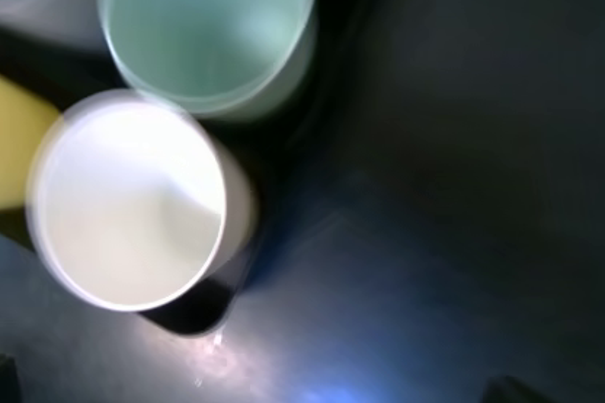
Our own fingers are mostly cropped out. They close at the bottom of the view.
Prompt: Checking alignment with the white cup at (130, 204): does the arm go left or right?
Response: Left

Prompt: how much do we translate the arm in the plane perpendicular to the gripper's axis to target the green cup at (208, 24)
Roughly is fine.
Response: Left: 2cm, then up: 5cm

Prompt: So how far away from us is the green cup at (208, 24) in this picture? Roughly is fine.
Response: 22cm

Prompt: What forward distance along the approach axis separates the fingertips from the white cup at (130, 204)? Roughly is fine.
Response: 12cm

